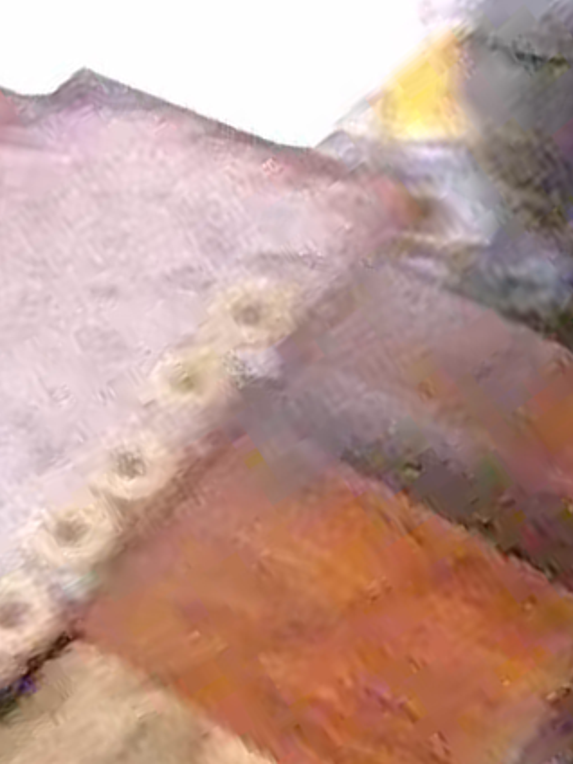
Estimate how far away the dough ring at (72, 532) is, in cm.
118.9
